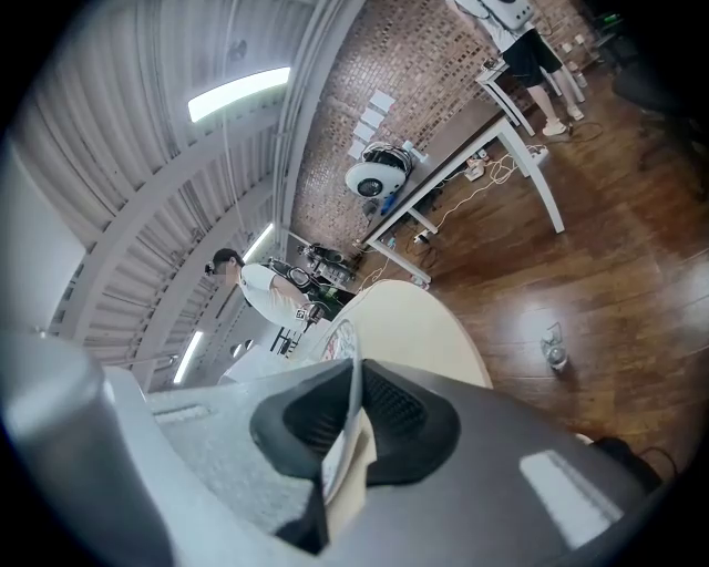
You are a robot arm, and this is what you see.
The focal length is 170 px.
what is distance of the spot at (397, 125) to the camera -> 1818 mm.
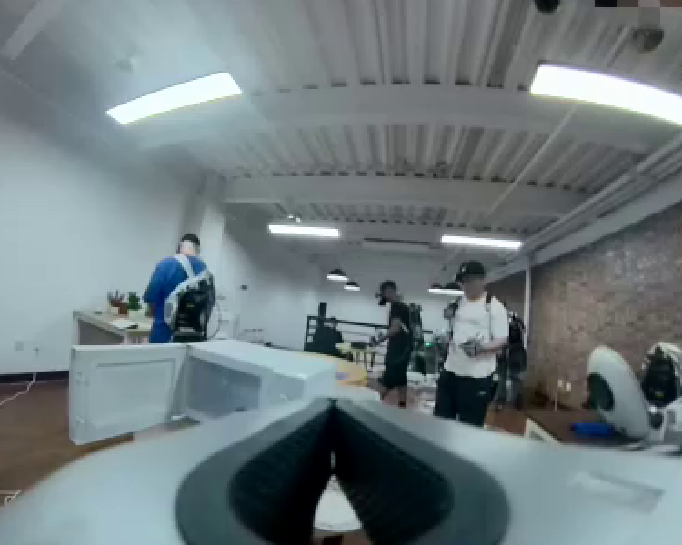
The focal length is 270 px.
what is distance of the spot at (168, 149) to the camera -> 2910 mm.
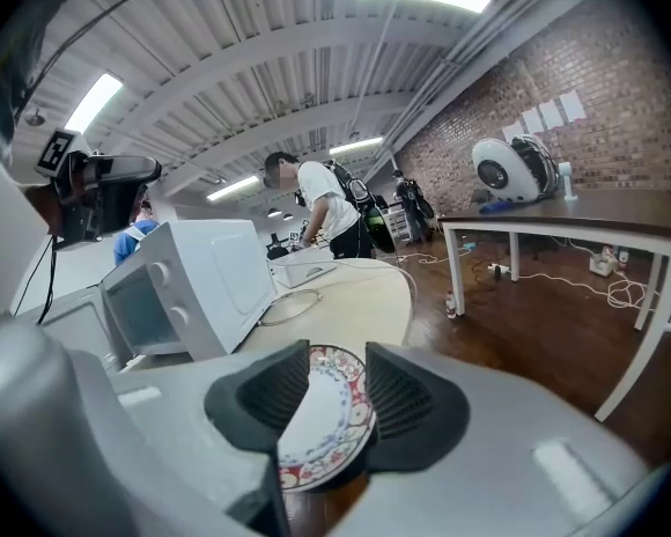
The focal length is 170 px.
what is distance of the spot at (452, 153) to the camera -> 2370 mm.
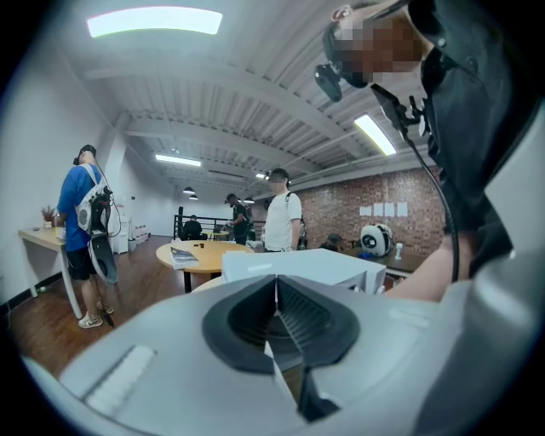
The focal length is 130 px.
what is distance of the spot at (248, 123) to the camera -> 2224 mm.
